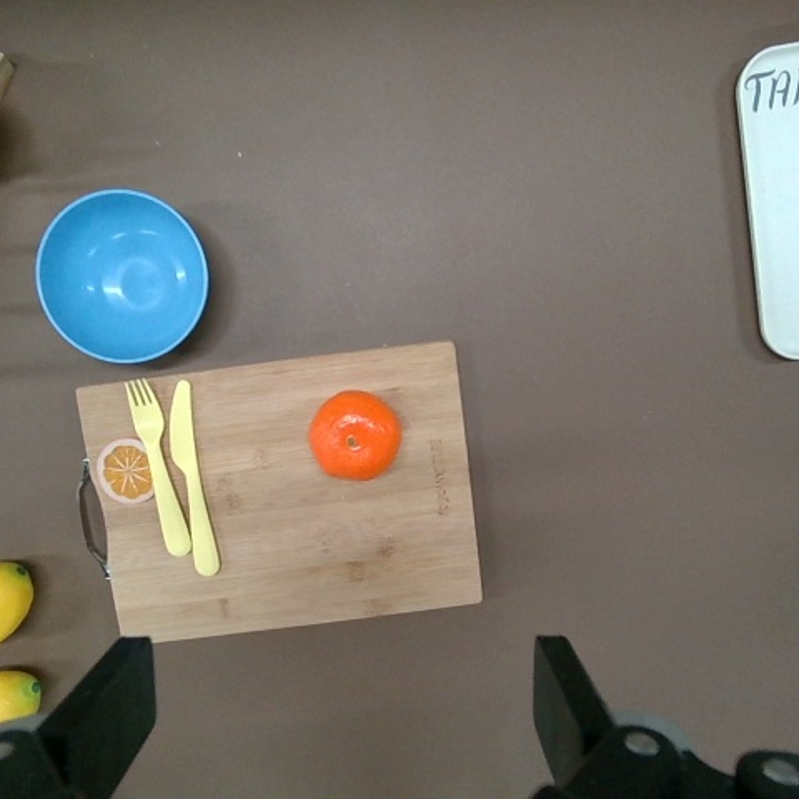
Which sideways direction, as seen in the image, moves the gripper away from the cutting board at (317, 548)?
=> Right
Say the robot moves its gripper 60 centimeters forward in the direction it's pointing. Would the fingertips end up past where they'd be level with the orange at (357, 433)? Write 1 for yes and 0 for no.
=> 1
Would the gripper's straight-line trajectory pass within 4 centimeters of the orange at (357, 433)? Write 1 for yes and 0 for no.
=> 1
